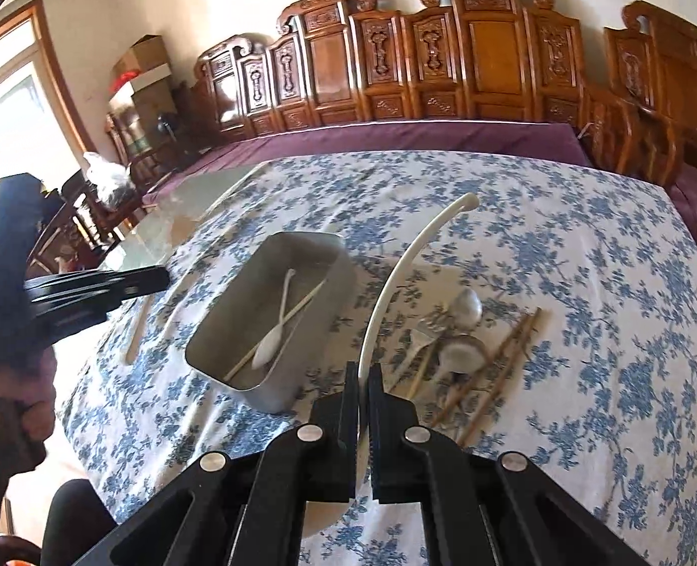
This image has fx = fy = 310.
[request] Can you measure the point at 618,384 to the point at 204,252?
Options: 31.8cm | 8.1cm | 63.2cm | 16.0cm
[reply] 63.2cm
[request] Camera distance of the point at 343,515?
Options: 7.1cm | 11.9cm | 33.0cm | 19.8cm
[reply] 19.8cm
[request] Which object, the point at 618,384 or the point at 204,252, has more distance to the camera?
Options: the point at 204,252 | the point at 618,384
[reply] the point at 204,252
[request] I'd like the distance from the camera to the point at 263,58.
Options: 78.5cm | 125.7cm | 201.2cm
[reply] 125.7cm
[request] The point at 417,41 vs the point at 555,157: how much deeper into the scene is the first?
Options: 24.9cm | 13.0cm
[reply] 24.9cm
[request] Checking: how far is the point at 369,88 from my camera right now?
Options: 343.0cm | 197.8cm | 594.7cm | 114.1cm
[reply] 114.1cm
